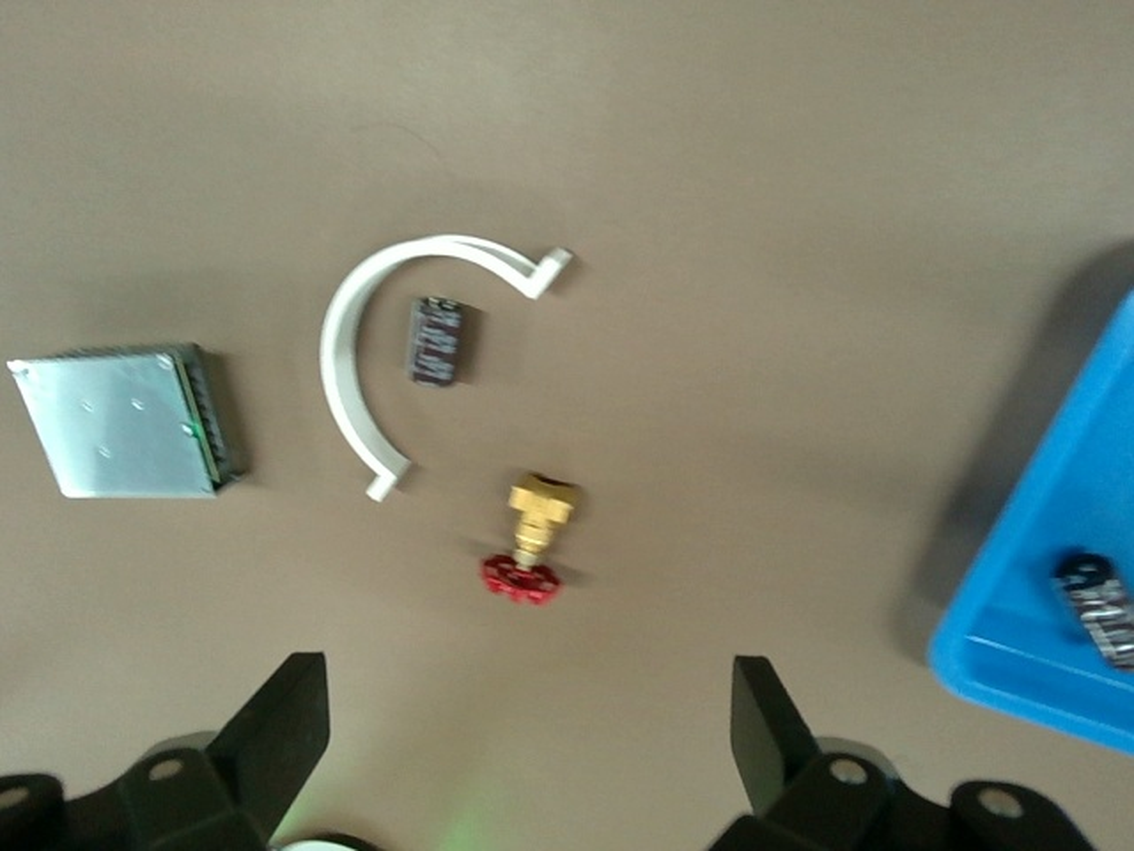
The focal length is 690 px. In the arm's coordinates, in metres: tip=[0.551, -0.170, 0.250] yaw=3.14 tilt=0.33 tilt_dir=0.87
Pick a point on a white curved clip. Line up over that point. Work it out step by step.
White curved clip: at (528, 275)
Going straight down, the gripper lands at: (648, 395)
Offset right in the picture ≈ -0.063 m
Offset up in the picture ≈ 0.072 m
Picture right, in the arm's axes = (cos(yaw), sin(yaw)) = (cos(3.14), sin(3.14)) = (-1.000, 0.002)
Picture up, in the arm's axes = (-sin(yaw), cos(yaw)) = (-0.002, -1.000)
Move = offset right × picture right + offset up × picture up = -0.063 × (-1.000, 0.002) + 0.072 × (-0.002, -1.000) = (0.063, -0.072) m
New position = tip + move = (0.551, -0.170) + (0.063, -0.072) = (0.614, -0.242) m
Distance to move = √(0.063² + (-0.072)²) = 0.096 m
Lined up before the move (within 0.02 m)? 0.096 ≥ 0.02, so no
